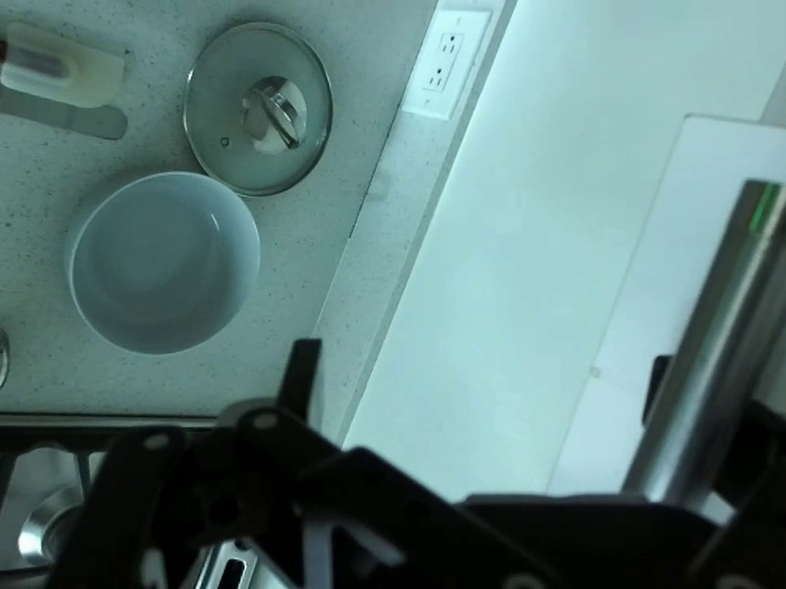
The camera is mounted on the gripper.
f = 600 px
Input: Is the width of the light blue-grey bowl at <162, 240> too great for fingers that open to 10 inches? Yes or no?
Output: no
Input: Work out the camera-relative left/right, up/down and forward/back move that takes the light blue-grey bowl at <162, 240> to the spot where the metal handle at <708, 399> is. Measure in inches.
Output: 10.8 to the right, 3.0 down, 18.0 back
